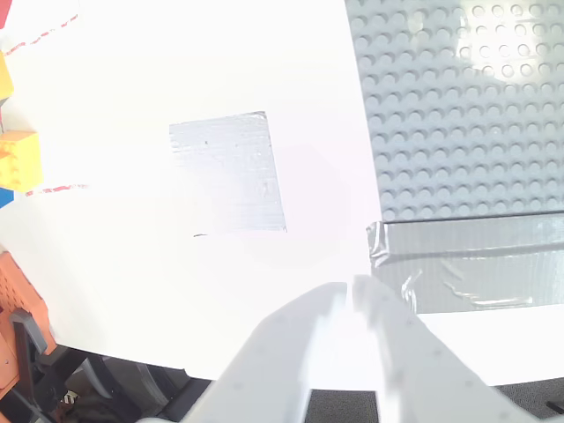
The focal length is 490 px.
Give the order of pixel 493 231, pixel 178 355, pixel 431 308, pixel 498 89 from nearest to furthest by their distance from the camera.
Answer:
pixel 498 89
pixel 493 231
pixel 431 308
pixel 178 355

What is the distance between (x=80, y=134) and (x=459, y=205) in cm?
19.8

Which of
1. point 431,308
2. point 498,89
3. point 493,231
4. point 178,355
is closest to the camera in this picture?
point 498,89

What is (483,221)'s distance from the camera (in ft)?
0.64

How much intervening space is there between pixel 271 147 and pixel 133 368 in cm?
33.3

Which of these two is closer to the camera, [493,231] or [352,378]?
[493,231]

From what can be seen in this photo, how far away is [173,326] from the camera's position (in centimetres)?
26.7

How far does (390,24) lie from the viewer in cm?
17.7

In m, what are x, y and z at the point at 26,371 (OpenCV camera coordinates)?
(-0.219, 0.138, 0.281)

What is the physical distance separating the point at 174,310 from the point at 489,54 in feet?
0.70

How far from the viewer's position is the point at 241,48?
198 millimetres

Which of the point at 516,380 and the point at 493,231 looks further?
the point at 516,380

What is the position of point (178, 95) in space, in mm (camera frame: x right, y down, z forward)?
(-61, -45, 214)

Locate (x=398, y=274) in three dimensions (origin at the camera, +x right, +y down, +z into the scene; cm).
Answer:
(4.1, 3.7, 21.5)

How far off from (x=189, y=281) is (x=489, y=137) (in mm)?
169

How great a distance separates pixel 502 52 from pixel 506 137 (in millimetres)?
35

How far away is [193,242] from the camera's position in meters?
0.24

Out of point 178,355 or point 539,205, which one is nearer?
point 539,205

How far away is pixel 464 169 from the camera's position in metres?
0.19

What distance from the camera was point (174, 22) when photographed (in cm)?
20.0

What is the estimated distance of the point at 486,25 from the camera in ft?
0.54

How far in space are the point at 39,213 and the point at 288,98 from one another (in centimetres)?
19.1

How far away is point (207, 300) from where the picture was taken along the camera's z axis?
252 mm
